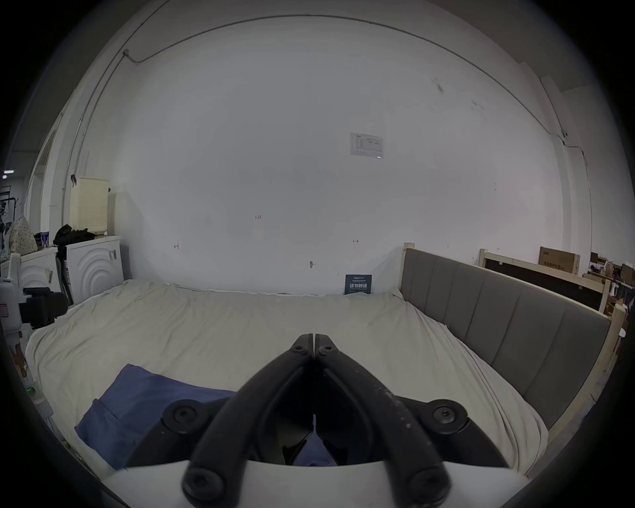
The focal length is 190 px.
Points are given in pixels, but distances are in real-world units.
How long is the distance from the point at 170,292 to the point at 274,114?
131.1 centimetres

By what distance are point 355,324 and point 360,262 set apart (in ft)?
1.658

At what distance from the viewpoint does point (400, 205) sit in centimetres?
113.5

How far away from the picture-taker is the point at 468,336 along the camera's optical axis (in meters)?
0.474

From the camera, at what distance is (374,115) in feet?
3.367

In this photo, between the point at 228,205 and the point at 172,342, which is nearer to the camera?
the point at 172,342

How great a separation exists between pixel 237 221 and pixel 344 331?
0.890 metres

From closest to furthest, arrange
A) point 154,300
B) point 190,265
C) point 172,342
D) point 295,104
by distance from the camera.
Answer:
1. point 172,342
2. point 154,300
3. point 295,104
4. point 190,265

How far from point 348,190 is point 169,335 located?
1.180m

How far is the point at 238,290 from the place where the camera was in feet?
3.808

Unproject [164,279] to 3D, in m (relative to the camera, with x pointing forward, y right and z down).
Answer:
(1.125, -1.184, 0.191)

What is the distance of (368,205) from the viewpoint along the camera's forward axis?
112.8cm

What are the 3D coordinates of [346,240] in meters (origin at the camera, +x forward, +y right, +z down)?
(1.155, 0.181, -0.085)

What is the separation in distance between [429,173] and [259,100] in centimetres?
130.0

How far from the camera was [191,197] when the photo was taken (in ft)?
3.453

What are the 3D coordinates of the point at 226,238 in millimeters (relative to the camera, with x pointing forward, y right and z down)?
(1110, -588, -100)

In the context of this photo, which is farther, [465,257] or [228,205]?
[465,257]

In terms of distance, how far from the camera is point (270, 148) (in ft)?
3.396

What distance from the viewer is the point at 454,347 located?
47.9 cm

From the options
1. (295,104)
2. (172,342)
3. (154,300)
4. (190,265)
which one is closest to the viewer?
(172,342)

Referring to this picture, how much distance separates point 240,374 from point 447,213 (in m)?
1.525

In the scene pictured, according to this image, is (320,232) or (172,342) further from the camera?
(320,232)

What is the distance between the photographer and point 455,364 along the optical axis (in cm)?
41.1
